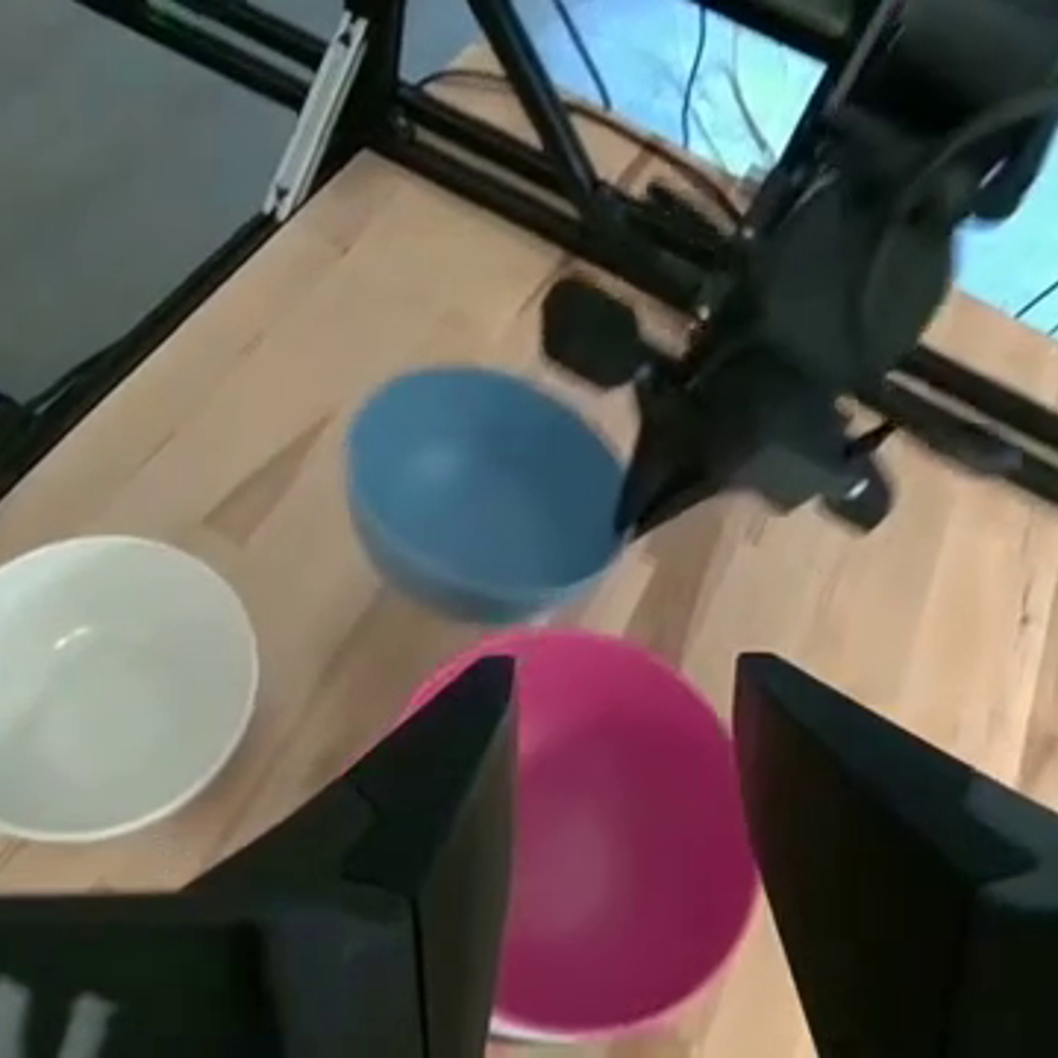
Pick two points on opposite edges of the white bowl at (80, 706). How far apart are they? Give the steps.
Actual size ≈ 14.5 cm
Edge pixels: (85, 539), (85, 839)
Apparent size = 839 − 539 = 300 px
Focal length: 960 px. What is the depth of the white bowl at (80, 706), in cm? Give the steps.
Distance = focal length × actual size ÷ apparent size = 960 × 14.5 ÷ 300 = 46.4 cm
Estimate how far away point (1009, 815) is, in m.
0.068
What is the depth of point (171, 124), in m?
2.010
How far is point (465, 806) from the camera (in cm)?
7.0
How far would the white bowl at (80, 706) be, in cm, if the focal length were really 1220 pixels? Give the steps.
Distance = focal length × actual size ÷ apparent size = 1220 × 14.5 ÷ 300 = 59.0 cm
